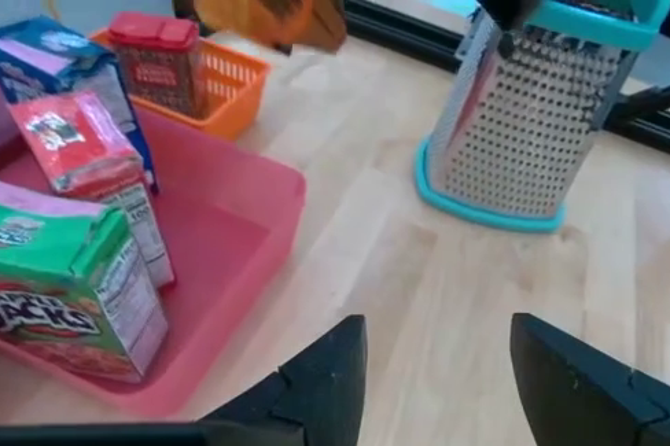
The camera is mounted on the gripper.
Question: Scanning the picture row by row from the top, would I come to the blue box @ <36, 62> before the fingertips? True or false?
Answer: true

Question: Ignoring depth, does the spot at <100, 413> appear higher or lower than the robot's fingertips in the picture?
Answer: lower

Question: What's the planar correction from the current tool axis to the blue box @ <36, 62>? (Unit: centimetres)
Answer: 22.1 centimetres left; 7.2 centimetres up

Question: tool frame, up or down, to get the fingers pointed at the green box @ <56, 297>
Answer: down

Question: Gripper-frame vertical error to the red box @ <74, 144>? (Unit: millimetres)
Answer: 30 millimetres up

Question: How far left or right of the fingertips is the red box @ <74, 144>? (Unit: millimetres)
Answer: 172 millimetres left

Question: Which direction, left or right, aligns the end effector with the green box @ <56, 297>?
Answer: left

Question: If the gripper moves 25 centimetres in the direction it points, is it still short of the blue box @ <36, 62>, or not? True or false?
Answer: false

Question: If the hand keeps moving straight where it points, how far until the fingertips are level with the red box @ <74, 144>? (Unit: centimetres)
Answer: 13.0 centimetres

